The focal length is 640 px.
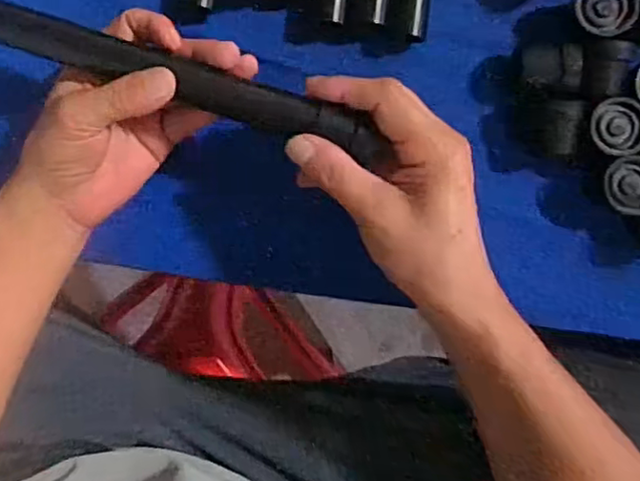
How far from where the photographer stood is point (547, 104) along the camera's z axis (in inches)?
16.18

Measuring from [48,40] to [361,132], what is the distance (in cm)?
18.4

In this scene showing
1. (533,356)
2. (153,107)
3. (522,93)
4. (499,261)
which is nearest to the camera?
(153,107)

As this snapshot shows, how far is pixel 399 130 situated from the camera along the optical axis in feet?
1.091

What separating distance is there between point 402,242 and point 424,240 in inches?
0.45

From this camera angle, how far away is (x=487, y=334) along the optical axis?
0.366 m

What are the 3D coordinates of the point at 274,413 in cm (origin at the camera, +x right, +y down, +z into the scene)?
(-3.8, 13.2, 51.6)

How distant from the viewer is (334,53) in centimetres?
42.0

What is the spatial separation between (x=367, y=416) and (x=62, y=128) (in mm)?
312

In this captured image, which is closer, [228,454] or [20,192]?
[20,192]

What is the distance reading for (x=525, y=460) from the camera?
402 millimetres

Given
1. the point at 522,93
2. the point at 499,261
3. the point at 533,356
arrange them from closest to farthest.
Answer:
the point at 533,356 < the point at 522,93 < the point at 499,261

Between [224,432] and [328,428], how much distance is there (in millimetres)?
80

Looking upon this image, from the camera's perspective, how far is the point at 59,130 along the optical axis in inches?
12.90

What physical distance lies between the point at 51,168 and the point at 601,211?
0.334 metres

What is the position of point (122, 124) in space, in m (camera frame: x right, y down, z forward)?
(-0.122, -0.072, 0.375)

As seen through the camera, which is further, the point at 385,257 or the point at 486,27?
the point at 486,27

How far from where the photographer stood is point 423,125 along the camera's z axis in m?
0.331

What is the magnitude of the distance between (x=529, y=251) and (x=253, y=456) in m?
0.253

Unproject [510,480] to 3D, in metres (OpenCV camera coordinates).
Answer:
(0.109, 0.138, 0.419)

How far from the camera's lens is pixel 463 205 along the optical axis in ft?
1.115

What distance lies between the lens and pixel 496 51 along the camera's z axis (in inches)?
16.49

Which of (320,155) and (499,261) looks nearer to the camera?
(320,155)
